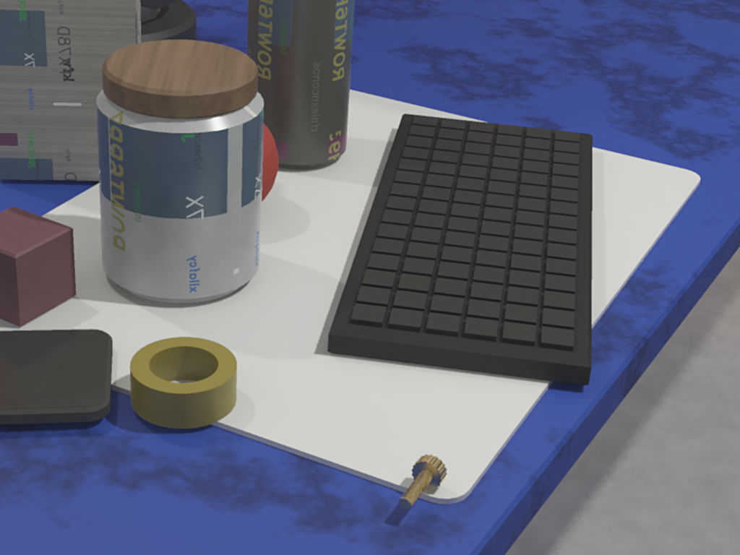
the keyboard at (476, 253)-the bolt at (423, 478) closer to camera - the bolt
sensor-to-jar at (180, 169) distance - 68.8cm
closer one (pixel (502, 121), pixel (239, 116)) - pixel (239, 116)
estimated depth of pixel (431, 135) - 91.0cm
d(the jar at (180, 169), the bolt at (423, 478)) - 20.5cm
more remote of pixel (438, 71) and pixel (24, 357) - pixel (438, 71)
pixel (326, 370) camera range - 68.2cm
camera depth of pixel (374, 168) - 89.9cm
